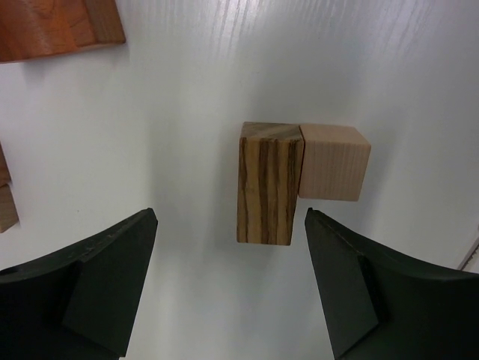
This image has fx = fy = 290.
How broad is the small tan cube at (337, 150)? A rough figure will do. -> 3 cm or so.
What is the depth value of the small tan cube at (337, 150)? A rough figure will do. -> Looks like 13 cm.
